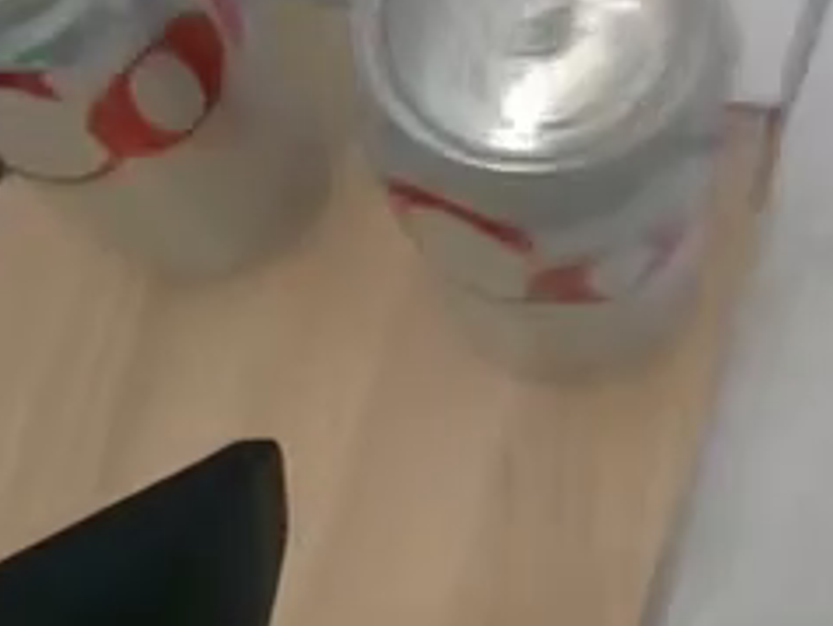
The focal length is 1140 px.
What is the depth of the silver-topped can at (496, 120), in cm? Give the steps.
True span ≈ 5.2 cm
Opposite edges: (376, 120), (719, 120)
Span in pixels = 719 - 376 = 343 px
Distance = focal length · true span / span in pixels = 1140 · 5.2 / 343 = 17.3 cm
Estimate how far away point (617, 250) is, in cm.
18.5
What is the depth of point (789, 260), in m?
0.330
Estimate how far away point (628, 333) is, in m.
0.242
